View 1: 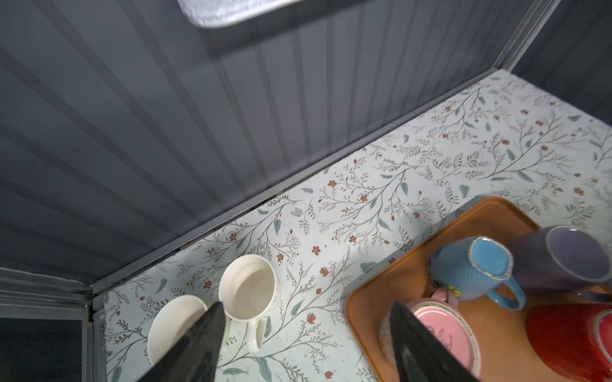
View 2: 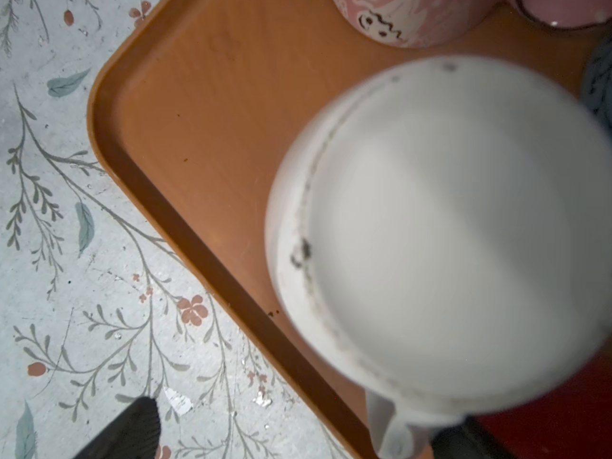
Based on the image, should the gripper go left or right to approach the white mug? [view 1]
Left.
